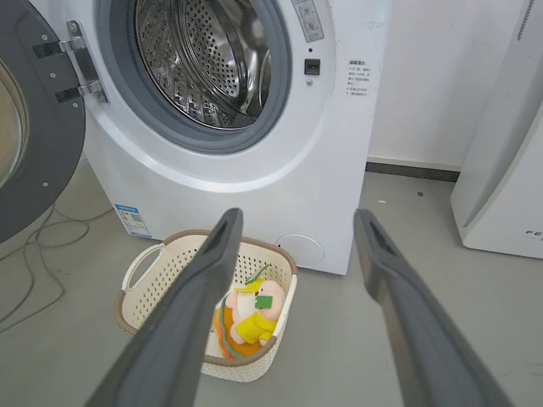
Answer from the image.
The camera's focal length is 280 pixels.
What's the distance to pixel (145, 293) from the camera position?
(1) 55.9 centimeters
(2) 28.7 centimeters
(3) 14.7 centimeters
1
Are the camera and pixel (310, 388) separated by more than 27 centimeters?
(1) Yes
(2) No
1
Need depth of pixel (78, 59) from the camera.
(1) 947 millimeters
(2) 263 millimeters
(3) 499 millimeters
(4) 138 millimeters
3
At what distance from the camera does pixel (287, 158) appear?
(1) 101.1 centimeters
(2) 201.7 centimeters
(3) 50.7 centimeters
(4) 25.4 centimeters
3
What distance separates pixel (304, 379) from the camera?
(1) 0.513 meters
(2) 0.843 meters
1
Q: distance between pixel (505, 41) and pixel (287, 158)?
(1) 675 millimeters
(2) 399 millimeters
1
